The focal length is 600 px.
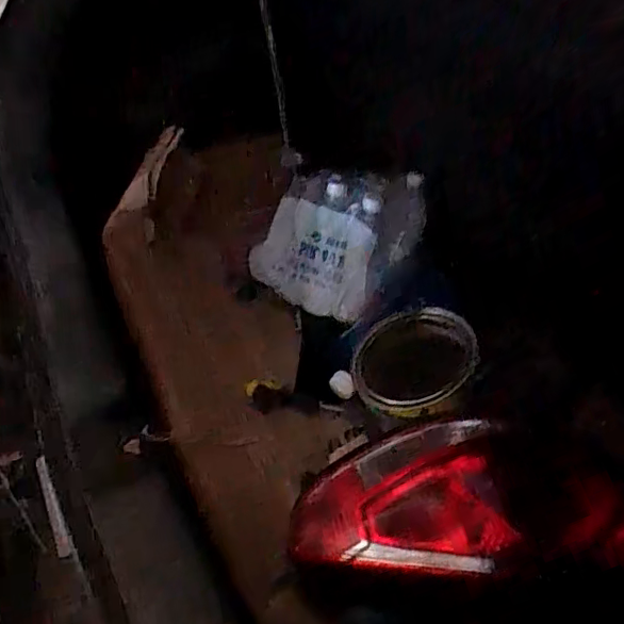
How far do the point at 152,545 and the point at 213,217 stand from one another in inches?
23.94

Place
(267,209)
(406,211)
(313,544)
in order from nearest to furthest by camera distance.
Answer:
1. (313,544)
2. (406,211)
3. (267,209)

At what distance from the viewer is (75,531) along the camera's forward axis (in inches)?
26.84

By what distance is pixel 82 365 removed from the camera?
1.02 meters

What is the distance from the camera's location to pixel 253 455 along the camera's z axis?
0.84 metres

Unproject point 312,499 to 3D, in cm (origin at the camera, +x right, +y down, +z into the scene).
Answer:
(0.1, 21.2, 67.5)

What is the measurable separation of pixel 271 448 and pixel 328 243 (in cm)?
32.9

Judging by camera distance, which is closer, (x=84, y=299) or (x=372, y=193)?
(x=372, y=193)

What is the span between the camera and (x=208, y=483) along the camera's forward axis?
835 millimetres

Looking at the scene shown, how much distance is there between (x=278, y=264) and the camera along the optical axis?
1040mm

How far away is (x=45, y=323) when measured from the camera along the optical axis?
1008 millimetres

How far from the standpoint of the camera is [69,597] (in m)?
0.86

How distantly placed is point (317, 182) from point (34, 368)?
566mm

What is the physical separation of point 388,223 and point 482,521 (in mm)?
471

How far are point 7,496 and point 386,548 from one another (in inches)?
24.35

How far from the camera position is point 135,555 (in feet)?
2.23

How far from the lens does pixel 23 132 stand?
106.0 cm

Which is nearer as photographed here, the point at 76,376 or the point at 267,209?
the point at 76,376

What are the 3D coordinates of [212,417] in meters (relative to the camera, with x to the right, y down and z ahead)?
(-0.143, 0.153, 0.861)

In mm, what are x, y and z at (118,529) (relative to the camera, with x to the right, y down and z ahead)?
(-224, 252, 692)

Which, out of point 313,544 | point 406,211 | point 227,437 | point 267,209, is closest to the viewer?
point 313,544
